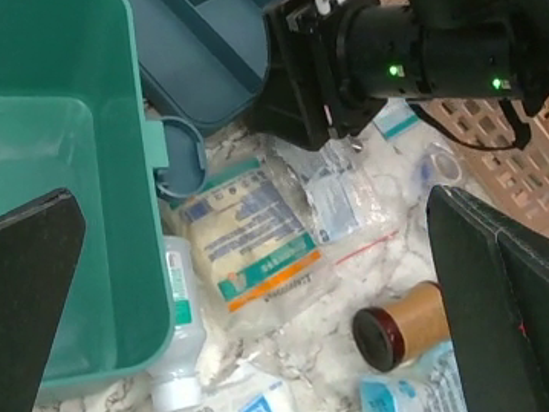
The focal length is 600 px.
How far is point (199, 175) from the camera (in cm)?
33.1
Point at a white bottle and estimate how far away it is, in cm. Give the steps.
Location: (176, 389)
Edge pixels: (173, 410), (185, 241)
Apparent size = sqrt((185 - 173)^2 + (410 - 241)^2) = 169 px
Physical size: about 9.7 cm
Distance = focal length * physical size / apparent size = 600 * 9.7 / 169 = 34.4 cm
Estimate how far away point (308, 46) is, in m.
0.360
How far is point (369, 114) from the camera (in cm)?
39.3
